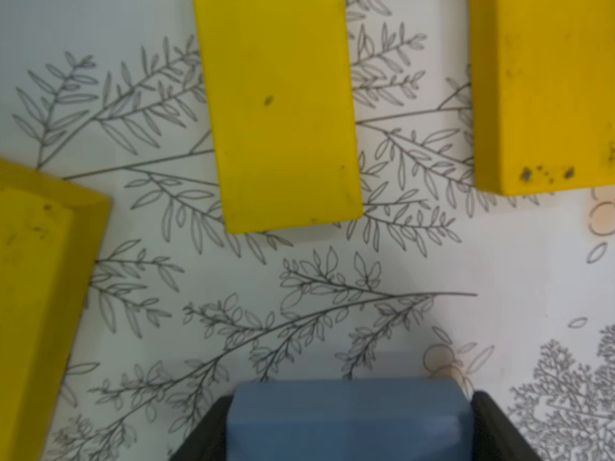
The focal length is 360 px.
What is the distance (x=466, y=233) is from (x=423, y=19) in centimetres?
5.2

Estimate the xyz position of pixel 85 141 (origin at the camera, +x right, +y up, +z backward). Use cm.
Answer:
(-5.2, 2.0, -9.0)

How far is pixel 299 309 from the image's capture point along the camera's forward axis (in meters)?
0.10

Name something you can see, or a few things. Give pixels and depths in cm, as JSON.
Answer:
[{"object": "blue block", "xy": [348, 448], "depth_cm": 8.5}]

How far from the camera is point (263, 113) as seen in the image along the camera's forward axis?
74 millimetres

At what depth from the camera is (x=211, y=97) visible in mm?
74

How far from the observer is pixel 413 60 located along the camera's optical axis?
0.275 feet

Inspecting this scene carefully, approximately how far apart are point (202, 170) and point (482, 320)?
0.273ft

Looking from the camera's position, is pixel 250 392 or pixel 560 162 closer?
pixel 560 162

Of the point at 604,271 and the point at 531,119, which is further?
the point at 604,271

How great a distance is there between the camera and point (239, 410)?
3.54 inches

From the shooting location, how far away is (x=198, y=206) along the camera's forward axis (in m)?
0.09

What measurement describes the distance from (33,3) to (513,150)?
111 millimetres

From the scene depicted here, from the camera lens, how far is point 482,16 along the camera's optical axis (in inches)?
2.94

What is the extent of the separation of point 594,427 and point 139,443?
5.18 inches

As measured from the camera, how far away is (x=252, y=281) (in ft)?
0.32

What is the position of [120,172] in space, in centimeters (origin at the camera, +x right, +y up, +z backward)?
(-4.4, 1.3, -9.2)
